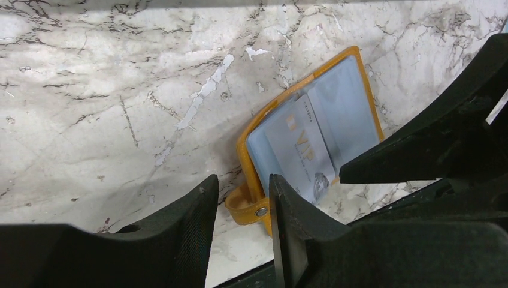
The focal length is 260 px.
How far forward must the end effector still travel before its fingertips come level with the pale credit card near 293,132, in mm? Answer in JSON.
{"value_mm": 56}

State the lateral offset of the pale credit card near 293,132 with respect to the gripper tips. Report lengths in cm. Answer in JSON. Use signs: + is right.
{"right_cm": 3.7}

